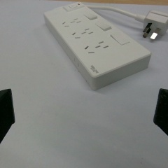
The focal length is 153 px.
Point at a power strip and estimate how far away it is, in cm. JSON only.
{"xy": [96, 42], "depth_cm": 22.0}
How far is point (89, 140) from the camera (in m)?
0.154
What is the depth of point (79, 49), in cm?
21.5
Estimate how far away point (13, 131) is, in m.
0.171
